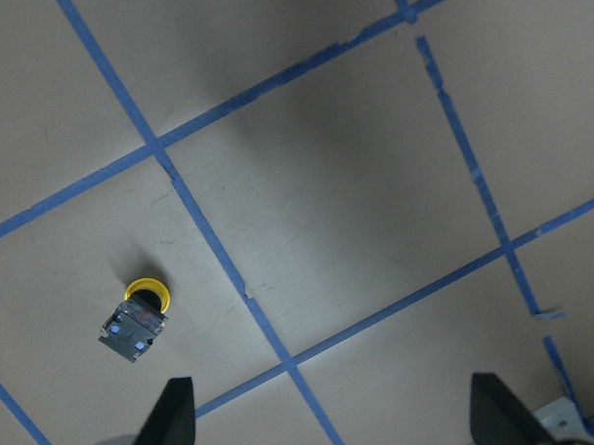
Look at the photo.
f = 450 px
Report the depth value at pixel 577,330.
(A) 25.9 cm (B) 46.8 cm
B

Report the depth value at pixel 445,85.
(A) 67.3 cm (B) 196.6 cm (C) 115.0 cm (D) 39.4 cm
D

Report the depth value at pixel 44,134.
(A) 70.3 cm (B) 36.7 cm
B

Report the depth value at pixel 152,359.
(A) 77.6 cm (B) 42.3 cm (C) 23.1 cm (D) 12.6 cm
B

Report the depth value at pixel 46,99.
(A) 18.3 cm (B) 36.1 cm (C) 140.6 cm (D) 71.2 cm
B

